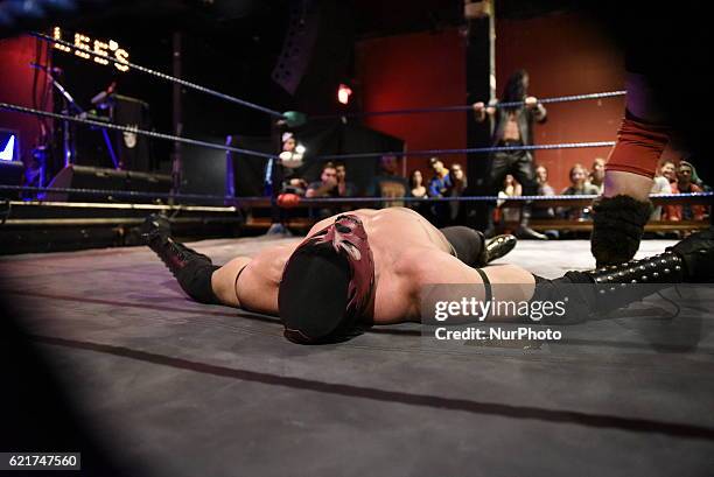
Q1. how about the red and black wrestling mask, is it farther than 40 centimetres from the camera
A1. Yes.

Q2. The point at (677, 267) — depth in centimetres? Just the number.
A2. 138

Q3. Checking: how far is the point at (386, 272) from my camera right now in centimetres? Just the number.
A3. 135

Q4. Depth to the point at (503, 293), please. [centimetres] Just the number.
A4. 130

Q5. Estimate the distance that separates the point at (672, 268) and the red and black wrestling mask located at (328, 283). [centimetres] Just the number.
A5. 82

Q6. Let me know the depth of the point at (672, 268). [centimetres] Just the number.
A6. 137

